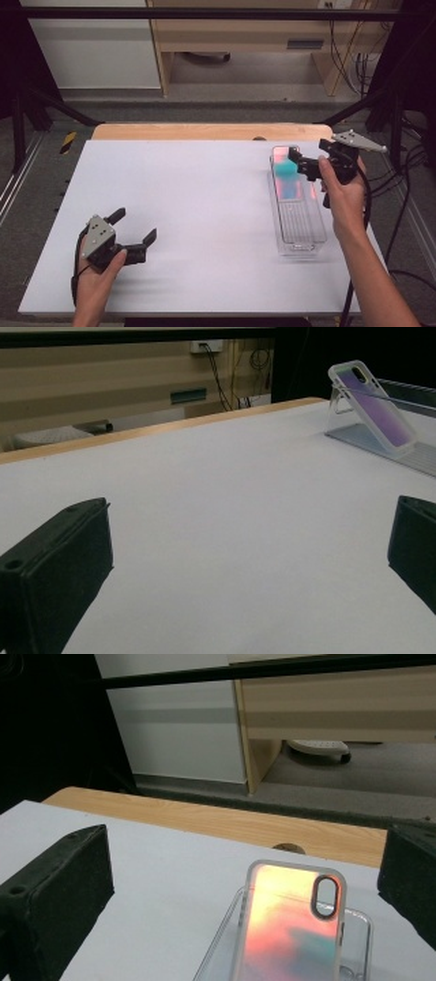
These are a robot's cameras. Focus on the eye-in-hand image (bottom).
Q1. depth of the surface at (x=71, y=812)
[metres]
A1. ~0.543 metres

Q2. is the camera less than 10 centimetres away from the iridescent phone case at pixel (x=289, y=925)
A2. no

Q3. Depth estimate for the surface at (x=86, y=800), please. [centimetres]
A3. ~61.7 centimetres

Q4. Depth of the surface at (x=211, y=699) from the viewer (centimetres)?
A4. ~140.4 centimetres

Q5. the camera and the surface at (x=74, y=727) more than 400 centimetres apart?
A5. no

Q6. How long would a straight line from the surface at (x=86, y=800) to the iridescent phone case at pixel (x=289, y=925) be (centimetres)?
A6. ~53.2 centimetres

